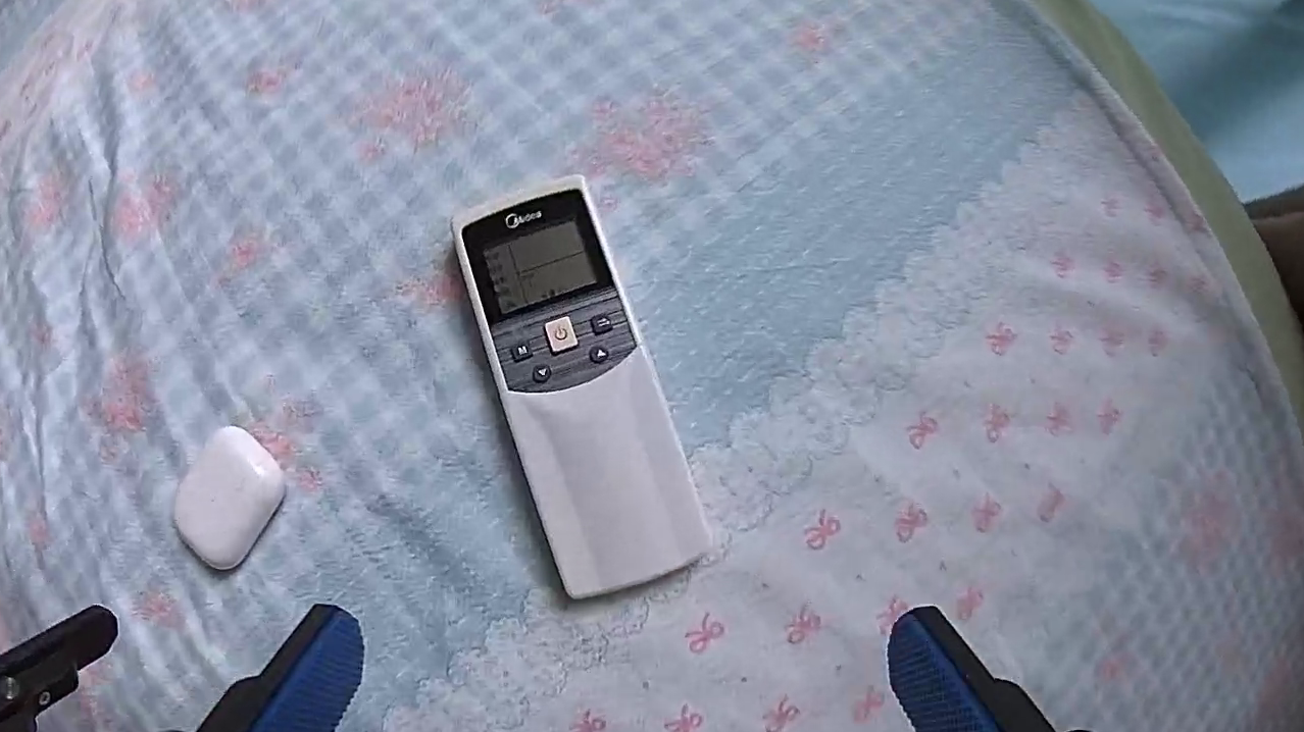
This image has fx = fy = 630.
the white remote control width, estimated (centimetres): 6
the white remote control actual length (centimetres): 15
